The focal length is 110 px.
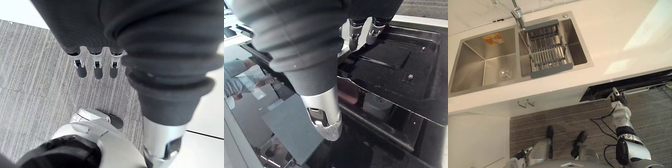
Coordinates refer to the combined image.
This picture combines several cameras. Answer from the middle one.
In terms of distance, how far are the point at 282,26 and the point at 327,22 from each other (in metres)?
0.02

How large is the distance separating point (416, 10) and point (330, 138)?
32.08 inches

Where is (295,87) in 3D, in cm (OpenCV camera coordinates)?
(-2.1, -0.1, 5.7)

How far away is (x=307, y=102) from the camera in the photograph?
0.06m

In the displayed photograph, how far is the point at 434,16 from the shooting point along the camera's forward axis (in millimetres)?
532

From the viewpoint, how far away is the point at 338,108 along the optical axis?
0.08 meters

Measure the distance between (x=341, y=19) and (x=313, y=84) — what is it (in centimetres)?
3.3

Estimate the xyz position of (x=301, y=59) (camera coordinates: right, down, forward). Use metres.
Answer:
(-0.014, -0.012, 0.044)

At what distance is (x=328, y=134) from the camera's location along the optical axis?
7.8cm

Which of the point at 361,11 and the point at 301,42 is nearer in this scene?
the point at 301,42

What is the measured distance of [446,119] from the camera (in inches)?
4.81

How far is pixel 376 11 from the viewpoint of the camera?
6.3 cm

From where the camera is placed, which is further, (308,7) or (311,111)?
(311,111)

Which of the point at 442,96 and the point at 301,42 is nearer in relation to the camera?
the point at 301,42

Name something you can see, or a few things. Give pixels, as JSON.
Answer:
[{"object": "nearly shut door", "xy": [295, 127]}]

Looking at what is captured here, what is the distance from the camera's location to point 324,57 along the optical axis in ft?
0.16

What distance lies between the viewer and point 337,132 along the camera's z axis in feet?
0.27
